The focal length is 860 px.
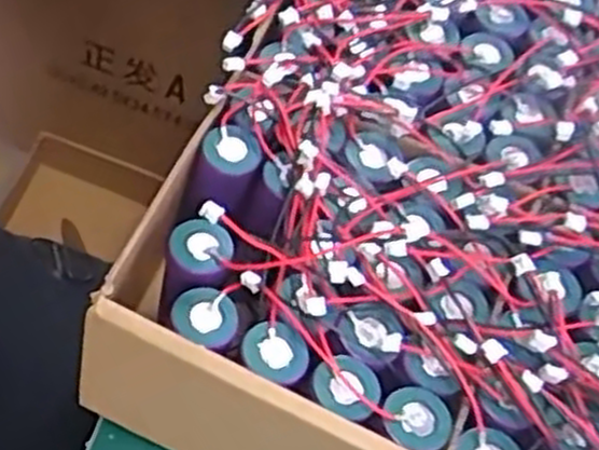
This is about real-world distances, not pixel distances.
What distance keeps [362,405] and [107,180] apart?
101.0 centimetres

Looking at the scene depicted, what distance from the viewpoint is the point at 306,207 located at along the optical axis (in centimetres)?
24.6

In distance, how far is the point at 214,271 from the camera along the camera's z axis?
237 millimetres

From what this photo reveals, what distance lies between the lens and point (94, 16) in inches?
37.46

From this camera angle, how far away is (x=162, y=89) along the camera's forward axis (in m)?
1.005

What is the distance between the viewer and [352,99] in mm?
272

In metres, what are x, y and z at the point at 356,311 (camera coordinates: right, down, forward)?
(0.014, 0.023, 0.236)

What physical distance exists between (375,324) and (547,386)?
44 millimetres

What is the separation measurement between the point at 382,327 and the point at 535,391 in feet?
0.130

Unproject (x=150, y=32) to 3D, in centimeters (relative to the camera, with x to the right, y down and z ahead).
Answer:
(-16.2, -20.2, 93.4)

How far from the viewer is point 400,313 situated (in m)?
0.235

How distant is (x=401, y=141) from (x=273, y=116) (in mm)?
39

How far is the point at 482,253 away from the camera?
0.826 ft

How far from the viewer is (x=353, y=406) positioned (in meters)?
0.222

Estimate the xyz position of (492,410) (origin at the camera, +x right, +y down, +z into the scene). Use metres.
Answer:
(0.047, 0.047, 0.230)

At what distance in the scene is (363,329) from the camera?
23.5 cm
